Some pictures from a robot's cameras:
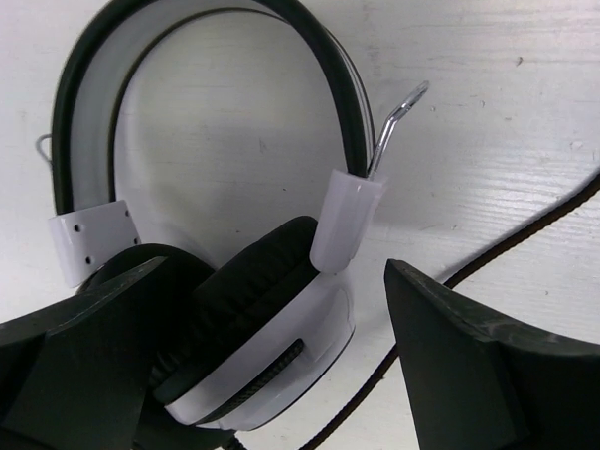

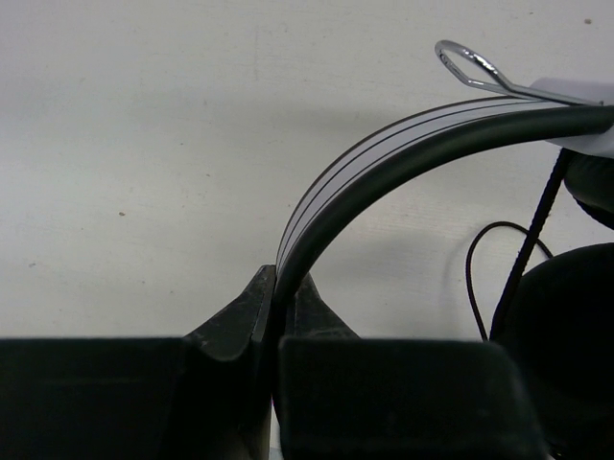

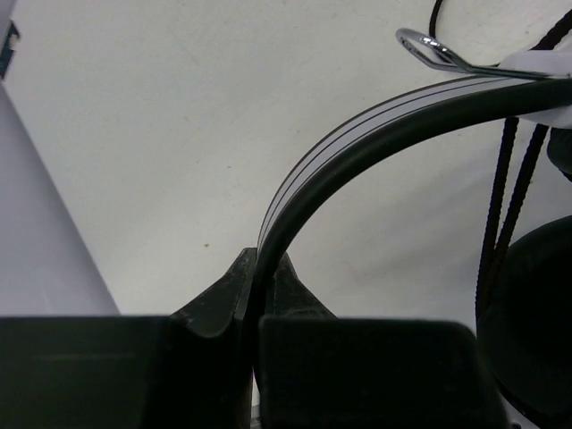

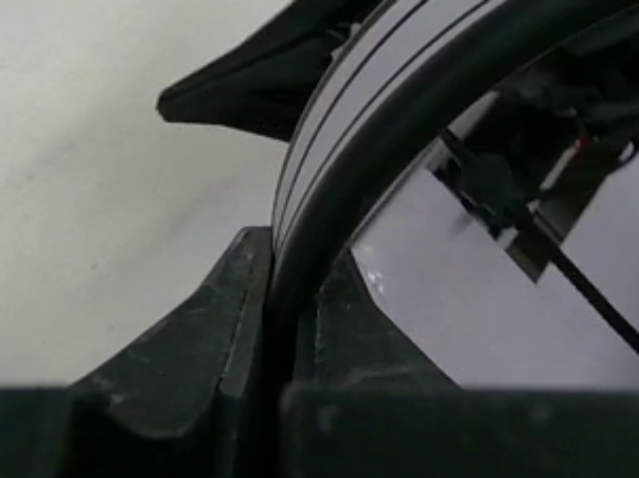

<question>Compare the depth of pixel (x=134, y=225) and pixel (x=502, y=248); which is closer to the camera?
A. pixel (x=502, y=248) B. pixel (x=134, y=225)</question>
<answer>B. pixel (x=134, y=225)</answer>
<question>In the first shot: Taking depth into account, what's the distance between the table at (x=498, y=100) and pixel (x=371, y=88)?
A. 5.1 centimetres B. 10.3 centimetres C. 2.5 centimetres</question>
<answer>A. 5.1 centimetres</answer>
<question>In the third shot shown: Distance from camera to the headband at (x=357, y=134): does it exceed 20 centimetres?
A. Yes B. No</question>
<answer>B. No</answer>
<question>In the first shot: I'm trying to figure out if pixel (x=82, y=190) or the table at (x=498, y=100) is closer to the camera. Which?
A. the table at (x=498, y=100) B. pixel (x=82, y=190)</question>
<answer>A. the table at (x=498, y=100)</answer>
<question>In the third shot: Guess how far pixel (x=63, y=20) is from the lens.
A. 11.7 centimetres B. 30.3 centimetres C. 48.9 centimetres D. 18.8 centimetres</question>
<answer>C. 48.9 centimetres</answer>
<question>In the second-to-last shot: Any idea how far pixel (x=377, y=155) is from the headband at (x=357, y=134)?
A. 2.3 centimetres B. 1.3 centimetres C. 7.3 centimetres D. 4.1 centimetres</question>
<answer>B. 1.3 centimetres</answer>
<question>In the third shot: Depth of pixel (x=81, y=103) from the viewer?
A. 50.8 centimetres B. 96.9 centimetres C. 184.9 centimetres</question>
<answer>A. 50.8 centimetres</answer>
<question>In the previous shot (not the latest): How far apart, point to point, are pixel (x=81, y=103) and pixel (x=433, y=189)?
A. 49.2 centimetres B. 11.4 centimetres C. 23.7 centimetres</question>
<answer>A. 49.2 centimetres</answer>
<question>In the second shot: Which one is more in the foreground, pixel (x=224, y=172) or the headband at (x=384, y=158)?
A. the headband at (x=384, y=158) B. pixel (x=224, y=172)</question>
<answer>A. the headband at (x=384, y=158)</answer>
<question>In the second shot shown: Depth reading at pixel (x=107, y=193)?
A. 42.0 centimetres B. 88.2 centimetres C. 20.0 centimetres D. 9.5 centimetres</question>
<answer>A. 42.0 centimetres</answer>
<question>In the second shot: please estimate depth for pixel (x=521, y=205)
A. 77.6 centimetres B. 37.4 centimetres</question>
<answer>B. 37.4 centimetres</answer>
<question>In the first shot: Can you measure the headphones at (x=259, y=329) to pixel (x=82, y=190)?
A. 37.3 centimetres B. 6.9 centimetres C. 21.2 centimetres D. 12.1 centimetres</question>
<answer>D. 12.1 centimetres</answer>
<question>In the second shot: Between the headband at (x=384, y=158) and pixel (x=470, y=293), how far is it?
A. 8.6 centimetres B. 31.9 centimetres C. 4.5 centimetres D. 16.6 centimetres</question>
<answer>B. 31.9 centimetres</answer>
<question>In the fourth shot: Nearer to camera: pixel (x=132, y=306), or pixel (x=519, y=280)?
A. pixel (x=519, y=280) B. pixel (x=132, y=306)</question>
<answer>B. pixel (x=132, y=306)</answer>
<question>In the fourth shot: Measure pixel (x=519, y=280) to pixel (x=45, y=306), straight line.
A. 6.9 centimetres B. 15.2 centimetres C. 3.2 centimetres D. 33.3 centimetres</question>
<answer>D. 33.3 centimetres</answer>
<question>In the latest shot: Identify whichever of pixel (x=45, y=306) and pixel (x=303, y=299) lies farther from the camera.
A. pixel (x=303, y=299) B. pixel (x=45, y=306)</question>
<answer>B. pixel (x=45, y=306)</answer>
